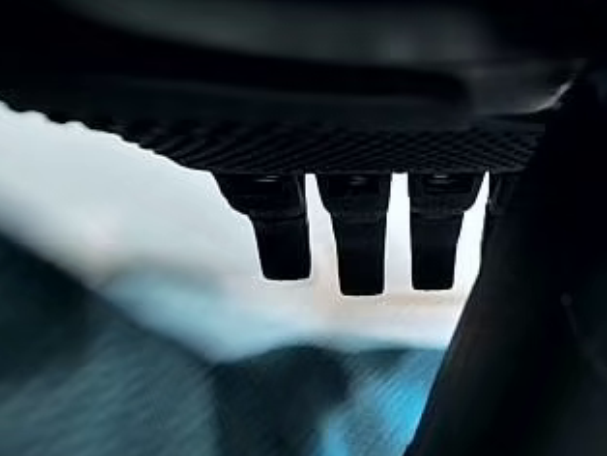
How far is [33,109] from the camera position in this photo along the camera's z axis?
0.069 m

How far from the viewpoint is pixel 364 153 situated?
0.080 m

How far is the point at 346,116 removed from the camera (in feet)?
0.217

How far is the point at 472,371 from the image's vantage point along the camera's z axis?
0.213 feet

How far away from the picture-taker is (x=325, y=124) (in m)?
0.069

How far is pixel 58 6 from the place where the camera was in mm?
58

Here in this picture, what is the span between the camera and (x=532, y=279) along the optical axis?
5.7 cm

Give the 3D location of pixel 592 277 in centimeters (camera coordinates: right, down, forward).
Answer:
(2.7, 0.5, 5.0)

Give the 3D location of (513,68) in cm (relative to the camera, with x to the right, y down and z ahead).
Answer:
(2.1, -1.6, 5.5)

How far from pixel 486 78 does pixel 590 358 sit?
2.9 cm

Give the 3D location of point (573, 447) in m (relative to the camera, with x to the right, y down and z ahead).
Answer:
(0.026, 0.021, 0.053)

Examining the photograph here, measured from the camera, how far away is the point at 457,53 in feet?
0.181

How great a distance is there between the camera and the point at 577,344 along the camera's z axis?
5.1 cm
